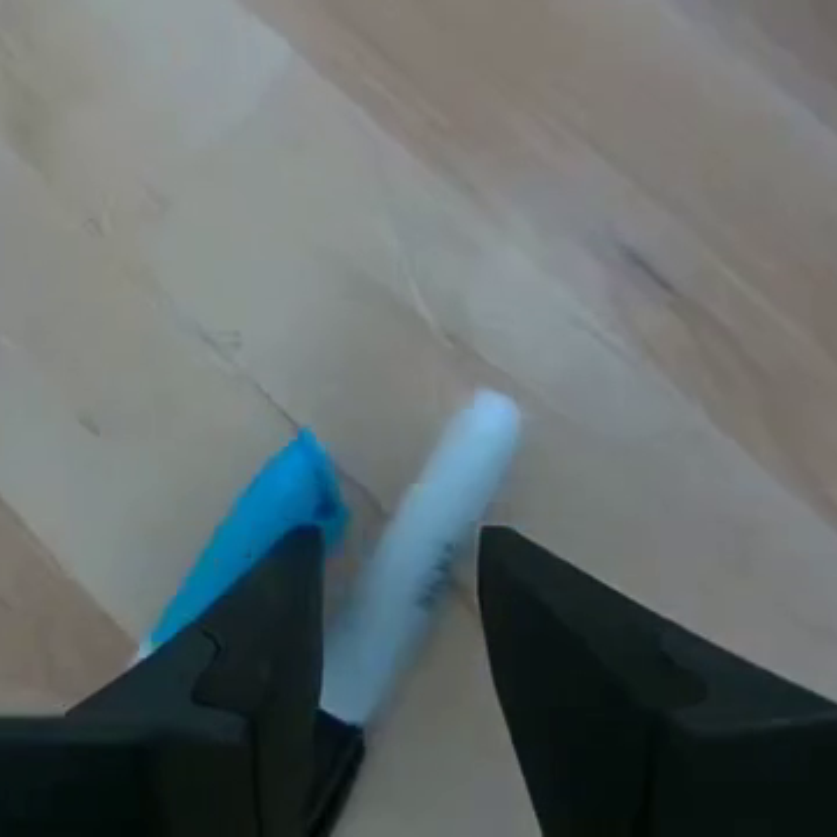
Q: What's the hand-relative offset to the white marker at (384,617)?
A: left by 0.2 cm, down by 0.9 cm, back by 0.4 cm
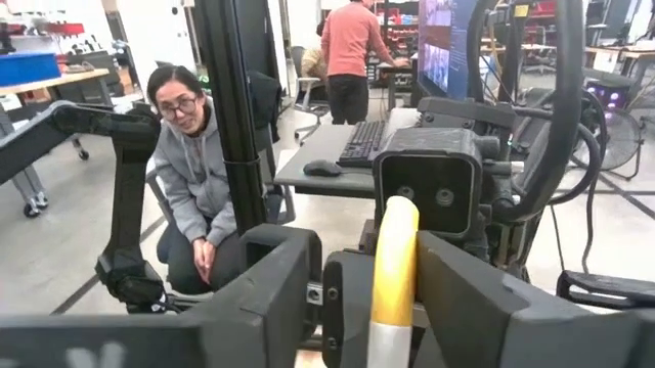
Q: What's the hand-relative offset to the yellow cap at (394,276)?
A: right by 0.8 cm, down by 0.2 cm, back by 1.7 cm
